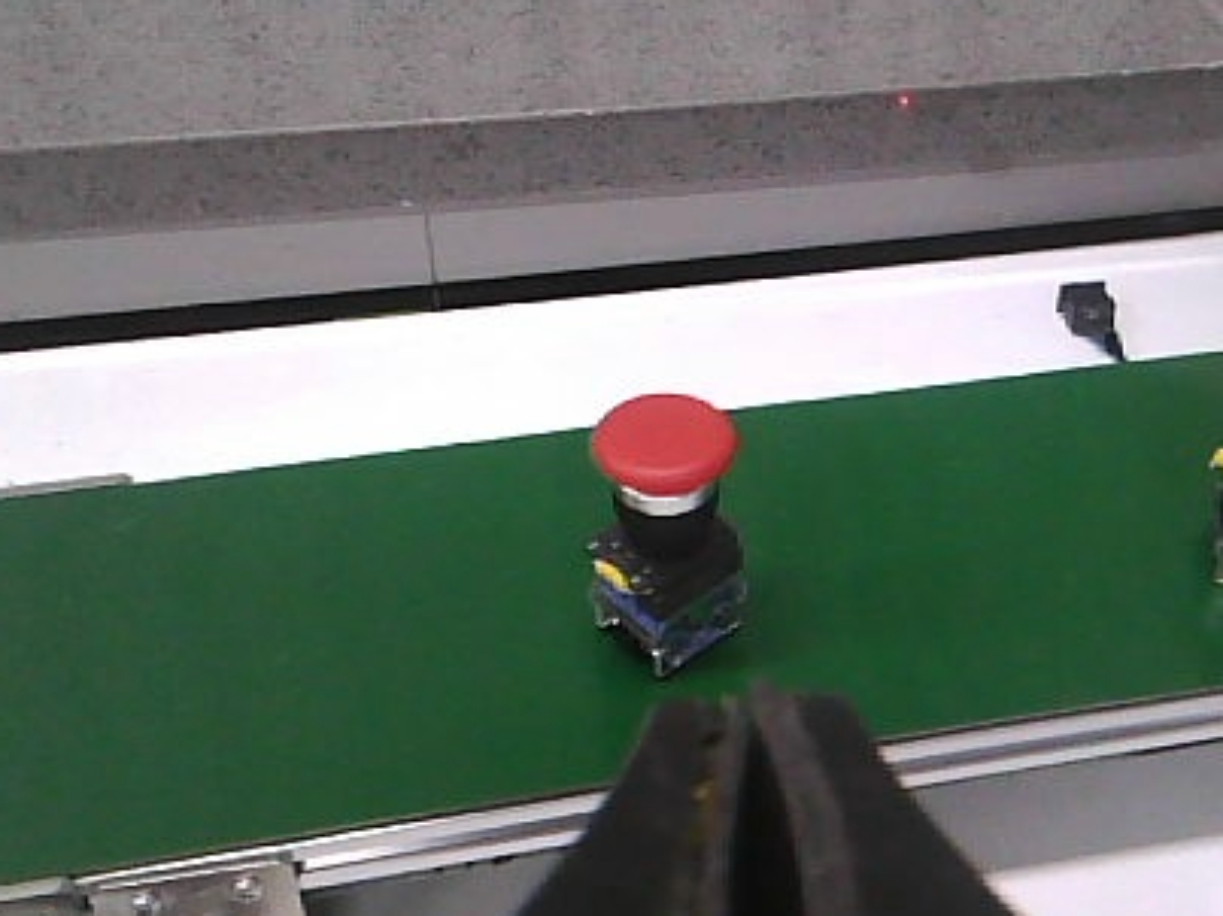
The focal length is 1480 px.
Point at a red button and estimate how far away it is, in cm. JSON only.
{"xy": [660, 444], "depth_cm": 38.4}
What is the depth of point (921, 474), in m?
0.489
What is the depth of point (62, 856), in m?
0.376
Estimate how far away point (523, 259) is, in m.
0.676
